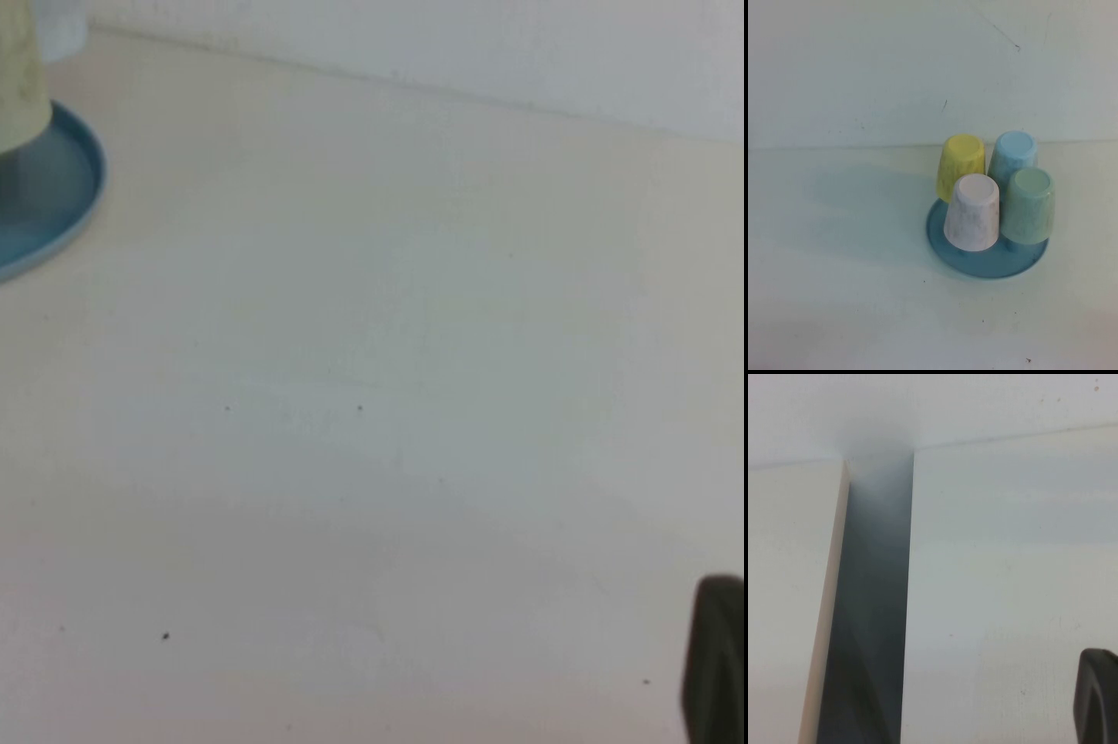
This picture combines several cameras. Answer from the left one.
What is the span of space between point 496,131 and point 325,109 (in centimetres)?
9.3

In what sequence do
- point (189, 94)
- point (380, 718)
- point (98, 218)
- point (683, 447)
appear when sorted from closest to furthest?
1. point (380, 718)
2. point (683, 447)
3. point (98, 218)
4. point (189, 94)

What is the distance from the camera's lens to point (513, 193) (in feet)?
1.55

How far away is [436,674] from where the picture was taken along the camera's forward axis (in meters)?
0.27

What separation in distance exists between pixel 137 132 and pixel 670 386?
10.90 inches

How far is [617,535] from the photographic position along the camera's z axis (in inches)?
12.46

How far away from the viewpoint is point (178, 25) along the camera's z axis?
0.54m

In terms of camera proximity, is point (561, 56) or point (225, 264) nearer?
point (225, 264)

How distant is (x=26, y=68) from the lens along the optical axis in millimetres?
325

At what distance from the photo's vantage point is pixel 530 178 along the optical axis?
0.49 meters

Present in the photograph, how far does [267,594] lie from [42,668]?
0.210 ft

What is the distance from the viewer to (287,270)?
40.0 centimetres

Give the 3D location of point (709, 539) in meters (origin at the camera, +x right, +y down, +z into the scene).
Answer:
(0.115, 0.058, 0.321)

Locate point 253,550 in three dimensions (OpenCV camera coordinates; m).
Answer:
(-0.037, 0.055, 0.291)

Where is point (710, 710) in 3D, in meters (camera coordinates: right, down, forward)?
(0.038, 0.038, 0.106)

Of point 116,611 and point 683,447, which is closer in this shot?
point 116,611

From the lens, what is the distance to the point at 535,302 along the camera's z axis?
0.41 metres

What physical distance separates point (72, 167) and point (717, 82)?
1.116 feet

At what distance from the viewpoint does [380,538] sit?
0.988ft

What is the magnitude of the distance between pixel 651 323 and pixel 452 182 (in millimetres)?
128

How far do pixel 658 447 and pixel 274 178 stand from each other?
8.65 inches

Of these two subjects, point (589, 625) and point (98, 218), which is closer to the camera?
point (589, 625)

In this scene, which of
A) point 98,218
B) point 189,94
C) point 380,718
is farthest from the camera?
point 189,94
